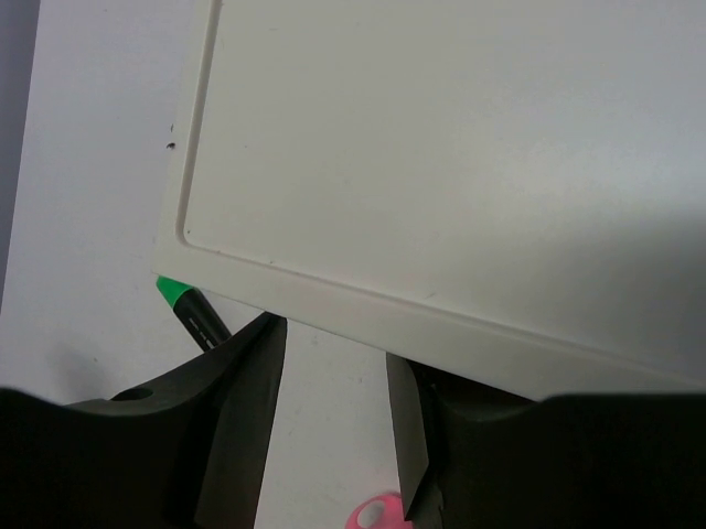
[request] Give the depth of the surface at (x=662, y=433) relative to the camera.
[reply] 0.032 m.
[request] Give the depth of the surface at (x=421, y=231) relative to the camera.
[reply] 0.074 m.
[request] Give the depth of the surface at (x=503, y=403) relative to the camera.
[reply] 0.072 m.
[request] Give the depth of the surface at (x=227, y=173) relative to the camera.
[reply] 0.102 m.
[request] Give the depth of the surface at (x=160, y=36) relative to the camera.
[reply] 0.400 m.
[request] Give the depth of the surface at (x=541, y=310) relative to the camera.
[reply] 0.064 m.
